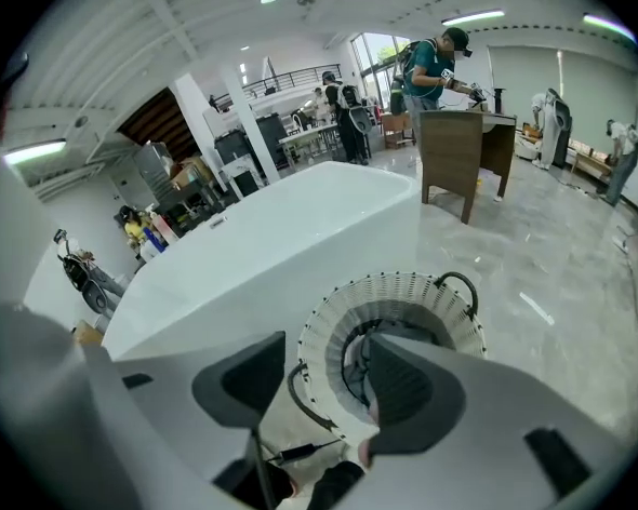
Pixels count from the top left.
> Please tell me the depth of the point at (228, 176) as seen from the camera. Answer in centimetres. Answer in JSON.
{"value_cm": 215.6}
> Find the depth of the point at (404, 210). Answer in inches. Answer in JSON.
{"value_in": 16.2}
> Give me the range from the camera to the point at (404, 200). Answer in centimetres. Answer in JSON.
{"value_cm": 39.5}
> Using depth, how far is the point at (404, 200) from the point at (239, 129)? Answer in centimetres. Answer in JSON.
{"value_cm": 348.3}
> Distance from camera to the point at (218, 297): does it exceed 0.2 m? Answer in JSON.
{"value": true}
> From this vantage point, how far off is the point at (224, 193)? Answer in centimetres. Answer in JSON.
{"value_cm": 291.1}
